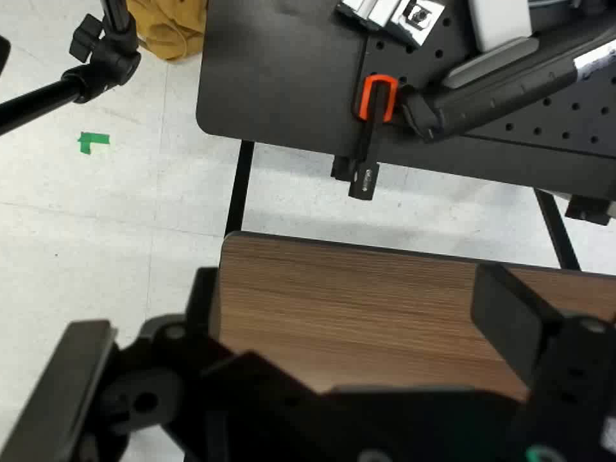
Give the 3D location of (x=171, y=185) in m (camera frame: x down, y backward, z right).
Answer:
(-0.126, -1.262, -0.373)

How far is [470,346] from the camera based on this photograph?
520 millimetres

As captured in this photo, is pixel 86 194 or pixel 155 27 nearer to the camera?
pixel 155 27

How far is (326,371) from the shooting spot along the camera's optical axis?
53.4 centimetres

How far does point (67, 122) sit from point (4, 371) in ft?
2.796

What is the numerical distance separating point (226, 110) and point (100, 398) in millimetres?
382

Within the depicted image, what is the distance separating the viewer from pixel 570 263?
98.9 centimetres

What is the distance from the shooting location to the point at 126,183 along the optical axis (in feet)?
4.126

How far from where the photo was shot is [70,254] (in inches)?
52.06

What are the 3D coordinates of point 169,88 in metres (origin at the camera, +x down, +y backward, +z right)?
(-0.363, -1.179, -0.355)

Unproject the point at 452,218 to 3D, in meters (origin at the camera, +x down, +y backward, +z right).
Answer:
(-0.034, -1.324, 0.392)

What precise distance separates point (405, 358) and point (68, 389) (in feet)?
1.552

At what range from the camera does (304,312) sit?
0.511 metres

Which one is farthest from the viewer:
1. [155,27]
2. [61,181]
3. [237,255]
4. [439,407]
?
[61,181]

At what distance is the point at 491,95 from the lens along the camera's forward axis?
0.397 metres

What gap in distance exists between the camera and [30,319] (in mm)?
1389

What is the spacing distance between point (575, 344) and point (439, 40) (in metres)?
0.370

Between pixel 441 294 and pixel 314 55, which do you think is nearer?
pixel 314 55

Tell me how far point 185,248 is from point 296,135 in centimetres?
94.4

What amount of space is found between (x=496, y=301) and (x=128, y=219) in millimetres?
1273

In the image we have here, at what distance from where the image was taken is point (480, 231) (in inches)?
52.76

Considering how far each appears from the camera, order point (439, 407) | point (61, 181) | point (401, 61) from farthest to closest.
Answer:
point (61, 181) → point (401, 61) → point (439, 407)

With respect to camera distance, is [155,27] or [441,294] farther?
[155,27]
